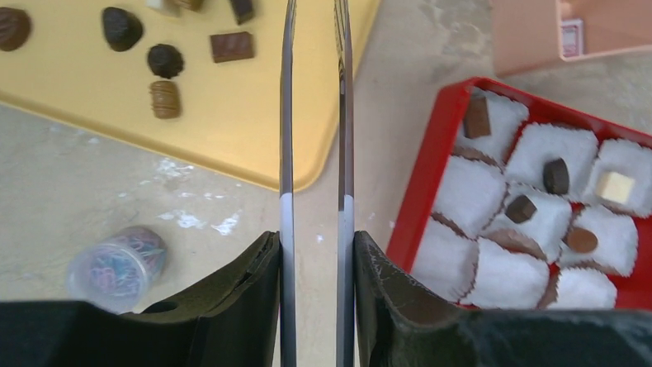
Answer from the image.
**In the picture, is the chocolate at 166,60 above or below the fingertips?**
above

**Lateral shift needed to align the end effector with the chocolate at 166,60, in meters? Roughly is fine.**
left by 0.13m

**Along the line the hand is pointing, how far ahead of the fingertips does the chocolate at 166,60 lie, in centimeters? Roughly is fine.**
around 19cm

